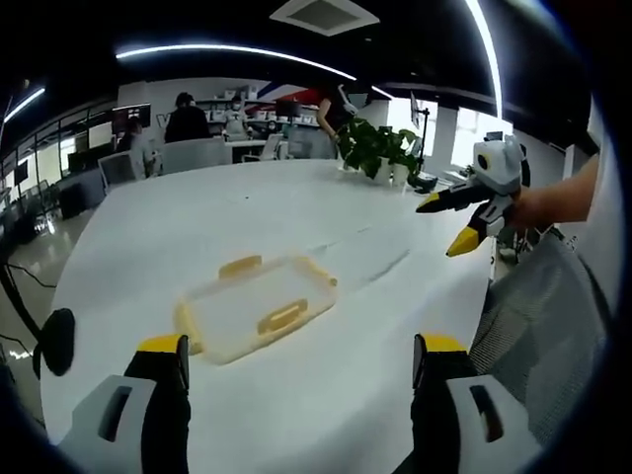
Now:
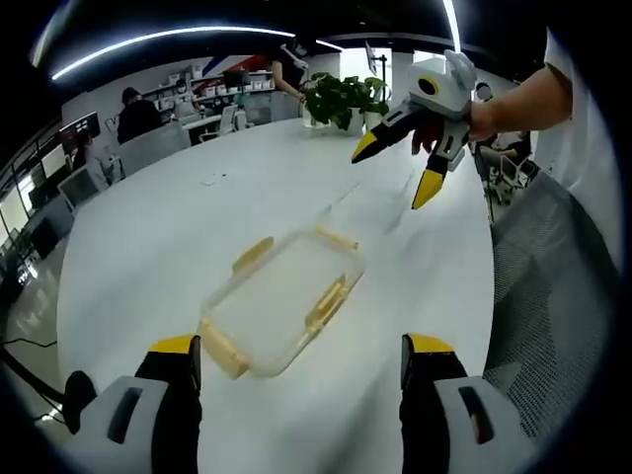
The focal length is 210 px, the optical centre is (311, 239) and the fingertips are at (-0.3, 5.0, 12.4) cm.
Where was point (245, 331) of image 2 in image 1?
[209, 324]
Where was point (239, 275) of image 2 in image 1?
[223, 280]
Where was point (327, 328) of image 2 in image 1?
[280, 341]
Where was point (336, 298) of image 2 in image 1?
[293, 318]
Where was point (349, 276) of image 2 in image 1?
[313, 305]
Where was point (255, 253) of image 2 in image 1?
[241, 265]
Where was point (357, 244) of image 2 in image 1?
[336, 281]
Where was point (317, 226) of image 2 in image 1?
[306, 257]
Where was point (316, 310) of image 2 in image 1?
[269, 320]
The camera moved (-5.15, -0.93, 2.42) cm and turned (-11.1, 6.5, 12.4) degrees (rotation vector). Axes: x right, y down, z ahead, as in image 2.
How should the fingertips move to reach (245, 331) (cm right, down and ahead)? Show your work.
In image 1: (209, 324)
Lens distortion: too large to triangulate
Depth by eye ≈ 17.8 cm
Right of the camera ≈ -6.2 cm
Down from the camera ≈ 8.7 cm
Offset = (right, down, depth) - fingertips = (-6.2, 8.7, 17.8) - (-0.3, 5.0, 12.4) = (-5.9, 3.7, 5.4) cm
Would closing now pinch that exact spot? no
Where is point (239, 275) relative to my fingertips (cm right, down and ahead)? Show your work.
In image 1: (223, 280)
Lens distortion: too large to triangulate
Depth by eye ≈ 21.7 cm
Right of the camera ≈ -7.8 cm
Down from the camera ≈ 3.9 cm
Offset = (right, down, depth) - fingertips = (-7.8, 3.9, 21.7) - (-0.3, 5.0, 12.4) = (-7.5, -1.1, 9.3) cm
Would closing now pinch that exact spot? no
